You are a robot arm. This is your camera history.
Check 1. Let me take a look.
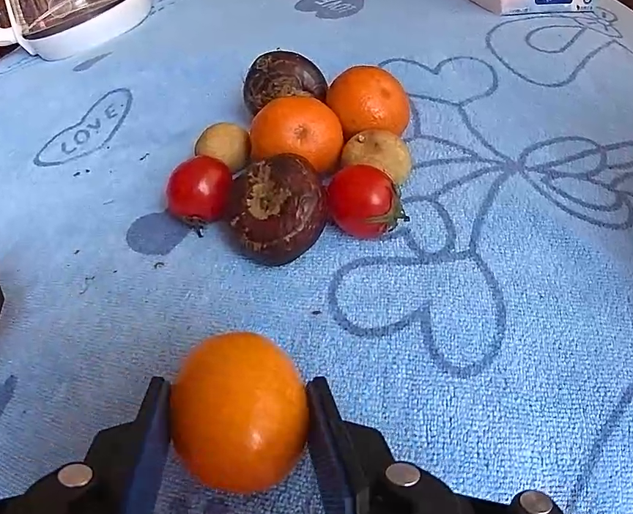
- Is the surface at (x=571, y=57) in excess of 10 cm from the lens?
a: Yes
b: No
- a
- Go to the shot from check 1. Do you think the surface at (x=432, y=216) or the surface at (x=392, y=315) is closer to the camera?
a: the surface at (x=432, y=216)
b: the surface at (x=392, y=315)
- b
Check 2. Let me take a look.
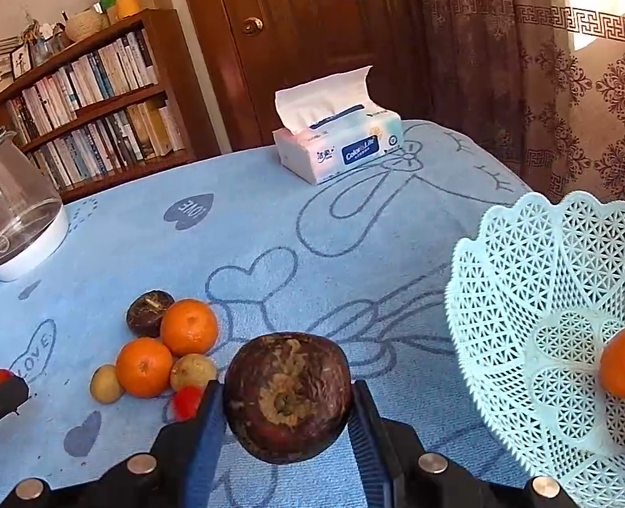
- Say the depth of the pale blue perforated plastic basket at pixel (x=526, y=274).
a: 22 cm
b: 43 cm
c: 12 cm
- a
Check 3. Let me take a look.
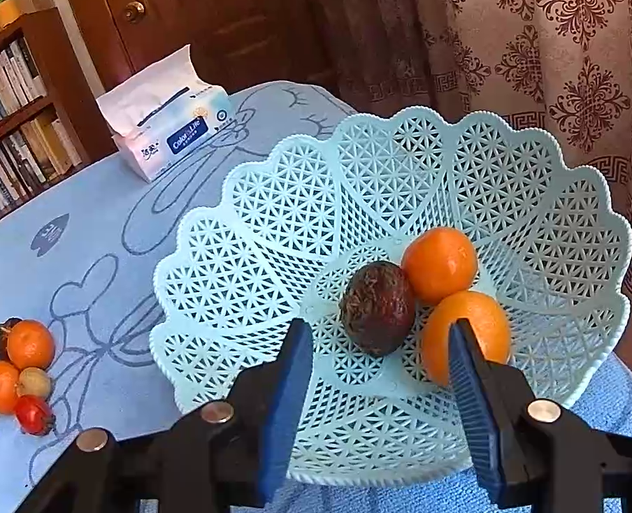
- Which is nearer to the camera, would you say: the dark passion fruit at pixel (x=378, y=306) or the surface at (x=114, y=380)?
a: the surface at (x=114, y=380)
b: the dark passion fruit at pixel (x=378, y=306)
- b
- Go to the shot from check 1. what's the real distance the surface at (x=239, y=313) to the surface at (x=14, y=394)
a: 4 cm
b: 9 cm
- b
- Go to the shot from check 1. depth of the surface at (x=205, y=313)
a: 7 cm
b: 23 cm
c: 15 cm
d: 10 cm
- c
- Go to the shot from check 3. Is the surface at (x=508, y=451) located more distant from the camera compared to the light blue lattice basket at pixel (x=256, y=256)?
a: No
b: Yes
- a
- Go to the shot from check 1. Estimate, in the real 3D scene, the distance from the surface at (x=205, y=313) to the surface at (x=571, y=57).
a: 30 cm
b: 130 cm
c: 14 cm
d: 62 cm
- a
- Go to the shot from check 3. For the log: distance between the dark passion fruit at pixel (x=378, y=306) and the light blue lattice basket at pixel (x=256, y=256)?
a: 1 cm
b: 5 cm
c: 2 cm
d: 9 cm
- d
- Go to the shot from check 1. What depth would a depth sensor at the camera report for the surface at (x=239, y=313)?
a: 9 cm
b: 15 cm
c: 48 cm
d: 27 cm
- b
